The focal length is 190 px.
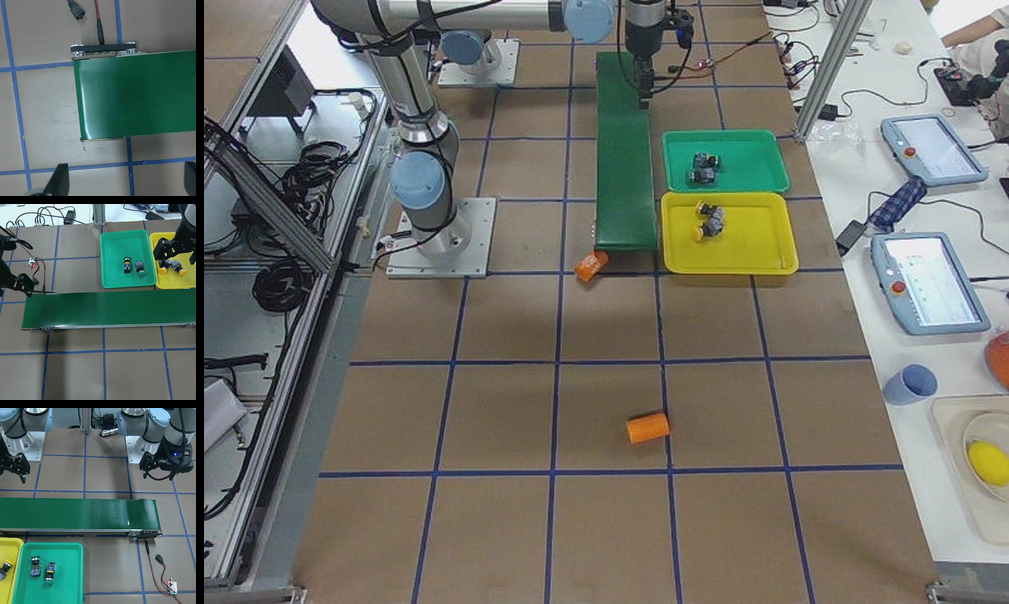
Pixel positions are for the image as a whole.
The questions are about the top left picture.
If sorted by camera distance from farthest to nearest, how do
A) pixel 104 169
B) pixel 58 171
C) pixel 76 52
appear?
pixel 104 169, pixel 76 52, pixel 58 171

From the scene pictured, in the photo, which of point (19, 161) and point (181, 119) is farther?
point (19, 161)

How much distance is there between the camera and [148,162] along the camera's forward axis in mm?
430

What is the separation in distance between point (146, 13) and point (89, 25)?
122 mm

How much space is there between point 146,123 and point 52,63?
237 mm

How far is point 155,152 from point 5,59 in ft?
1.28

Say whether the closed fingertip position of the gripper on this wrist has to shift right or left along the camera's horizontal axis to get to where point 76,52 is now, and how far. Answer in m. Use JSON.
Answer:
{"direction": "left", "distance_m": 0.060}

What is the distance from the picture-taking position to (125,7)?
1.297 ft

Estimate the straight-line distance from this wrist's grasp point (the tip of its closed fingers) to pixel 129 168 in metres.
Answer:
0.30

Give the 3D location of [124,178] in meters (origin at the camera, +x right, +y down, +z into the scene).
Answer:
(0.062, 0.187, 0.438)

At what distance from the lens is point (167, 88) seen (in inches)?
13.41

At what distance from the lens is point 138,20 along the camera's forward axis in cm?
39.6

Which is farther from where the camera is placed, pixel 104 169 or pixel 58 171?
pixel 104 169

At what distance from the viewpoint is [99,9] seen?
399 millimetres

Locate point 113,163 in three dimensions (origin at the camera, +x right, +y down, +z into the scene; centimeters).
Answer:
(3.5, 15.3, 43.6)

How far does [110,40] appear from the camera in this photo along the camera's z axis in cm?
40.4

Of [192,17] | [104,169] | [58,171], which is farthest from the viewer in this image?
[104,169]

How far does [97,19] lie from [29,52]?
16.2 cm

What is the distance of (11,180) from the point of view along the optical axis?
0.46 meters

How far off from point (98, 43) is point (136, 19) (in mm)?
94

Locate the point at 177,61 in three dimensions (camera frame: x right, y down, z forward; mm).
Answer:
(144, -65, 334)

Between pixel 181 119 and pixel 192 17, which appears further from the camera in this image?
pixel 192 17

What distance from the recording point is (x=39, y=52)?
41.8cm

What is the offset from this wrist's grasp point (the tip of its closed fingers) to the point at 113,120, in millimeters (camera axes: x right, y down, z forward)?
(5, -16, 193)

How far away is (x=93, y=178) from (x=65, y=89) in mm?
217

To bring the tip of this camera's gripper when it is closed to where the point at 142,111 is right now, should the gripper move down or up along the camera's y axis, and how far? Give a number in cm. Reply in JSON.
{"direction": "up", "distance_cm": 3.3}

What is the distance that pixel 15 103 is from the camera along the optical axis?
1.427ft
